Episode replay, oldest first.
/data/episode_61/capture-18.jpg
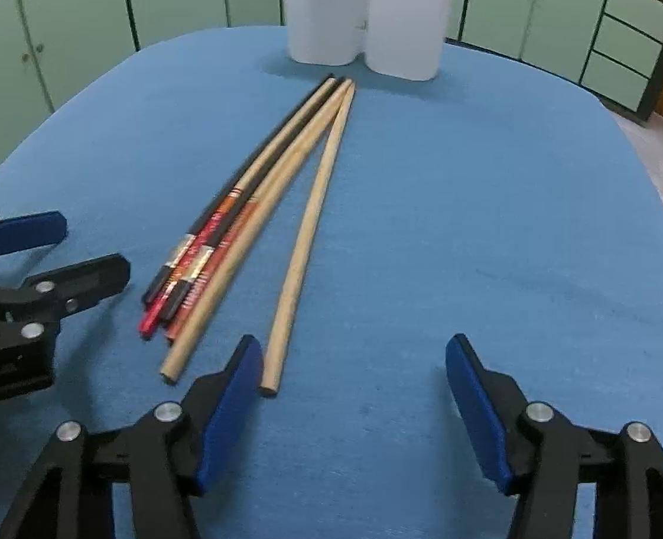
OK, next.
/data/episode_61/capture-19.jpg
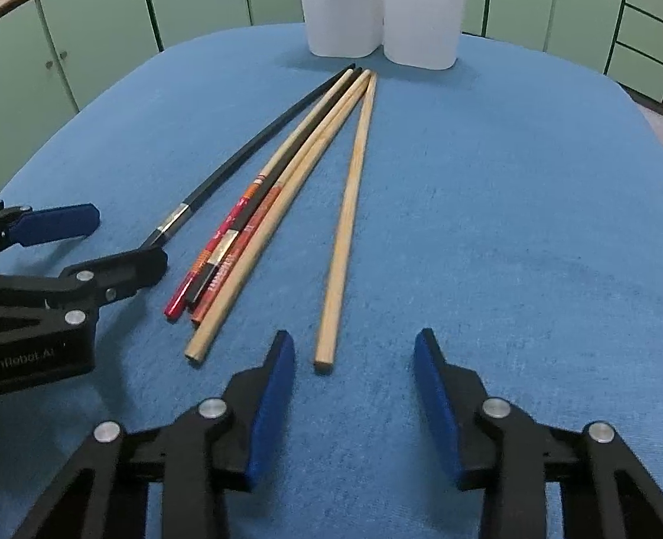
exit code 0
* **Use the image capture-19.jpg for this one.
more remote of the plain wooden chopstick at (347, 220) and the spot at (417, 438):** the plain wooden chopstick at (347, 220)
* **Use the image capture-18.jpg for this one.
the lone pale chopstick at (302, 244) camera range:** 15.9 cm
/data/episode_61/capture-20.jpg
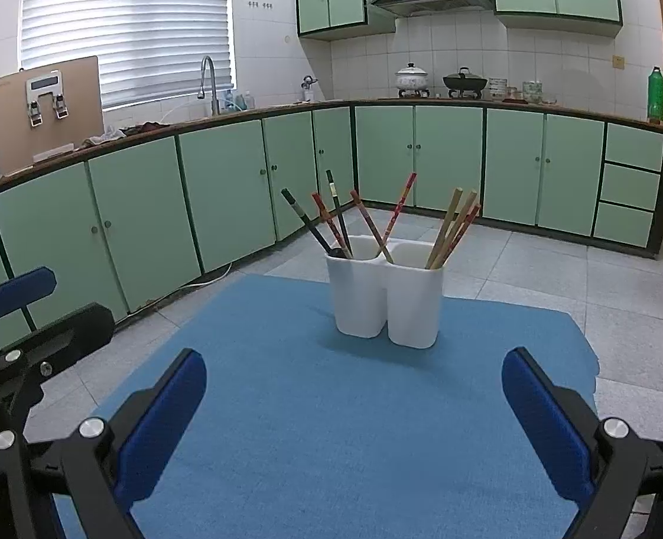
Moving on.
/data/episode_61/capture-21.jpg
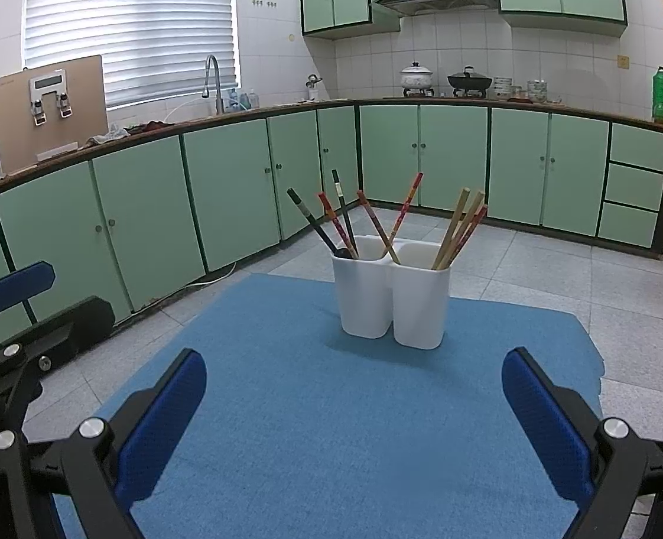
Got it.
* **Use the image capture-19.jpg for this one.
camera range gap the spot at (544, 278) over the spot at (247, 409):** 5.6 cm
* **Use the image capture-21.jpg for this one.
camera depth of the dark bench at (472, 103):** 183.4 cm
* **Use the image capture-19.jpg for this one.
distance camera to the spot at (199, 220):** 17.5 cm
